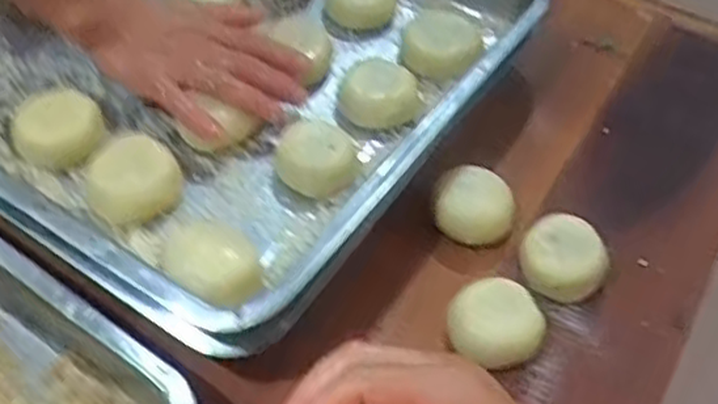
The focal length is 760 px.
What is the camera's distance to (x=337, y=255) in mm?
417

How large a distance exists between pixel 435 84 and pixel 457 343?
213 mm

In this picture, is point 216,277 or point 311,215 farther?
point 311,215

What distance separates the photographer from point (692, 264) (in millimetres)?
939

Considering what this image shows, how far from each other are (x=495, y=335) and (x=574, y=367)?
0.057m

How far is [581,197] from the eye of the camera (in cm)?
72.6

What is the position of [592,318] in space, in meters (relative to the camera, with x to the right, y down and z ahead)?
(0.148, 0.073, 0.480)

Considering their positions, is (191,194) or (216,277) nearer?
(216,277)

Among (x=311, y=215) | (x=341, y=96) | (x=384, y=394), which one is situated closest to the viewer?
(x=384, y=394)

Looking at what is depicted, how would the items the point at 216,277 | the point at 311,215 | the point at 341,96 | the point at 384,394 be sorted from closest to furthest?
the point at 384,394
the point at 216,277
the point at 311,215
the point at 341,96

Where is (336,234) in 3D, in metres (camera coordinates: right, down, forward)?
(-0.012, 0.017, 0.414)

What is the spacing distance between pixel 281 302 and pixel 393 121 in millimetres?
200

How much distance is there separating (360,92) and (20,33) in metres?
0.270

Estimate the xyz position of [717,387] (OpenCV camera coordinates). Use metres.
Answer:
(0.756, 0.391, 1.603)

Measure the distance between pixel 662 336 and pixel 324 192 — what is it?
234 mm

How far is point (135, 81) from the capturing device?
52.0 cm

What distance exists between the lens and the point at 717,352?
1.544 meters

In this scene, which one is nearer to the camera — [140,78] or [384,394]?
[384,394]

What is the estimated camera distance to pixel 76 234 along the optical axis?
418 mm

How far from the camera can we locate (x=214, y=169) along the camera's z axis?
509mm

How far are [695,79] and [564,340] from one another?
28.9 cm

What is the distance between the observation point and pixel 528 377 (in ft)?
1.492

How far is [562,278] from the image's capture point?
0.484 m
